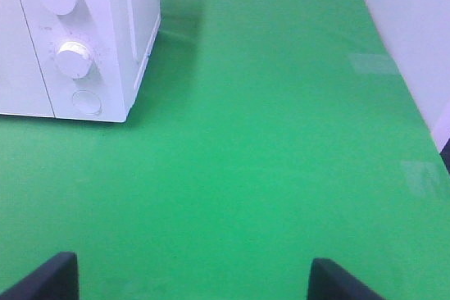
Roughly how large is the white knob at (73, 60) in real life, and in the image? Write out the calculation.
True size ≈ 3.9 cm
Edges: (66, 75), (82, 44)
Apparent size = √((82 - 66)² + (75 - 44)²) = 35 px
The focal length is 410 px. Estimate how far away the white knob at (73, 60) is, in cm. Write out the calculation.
Distance = focal length × true size / apparent size = 410 × 3.9 / 35 = 45.7 cm
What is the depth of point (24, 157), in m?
0.500
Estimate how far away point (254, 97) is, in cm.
59.3
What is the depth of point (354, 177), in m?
0.494
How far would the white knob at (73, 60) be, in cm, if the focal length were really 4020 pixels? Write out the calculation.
Distance = focal length × true size / apparent size = 4020 × 3.9 / 35 = 447.9 cm
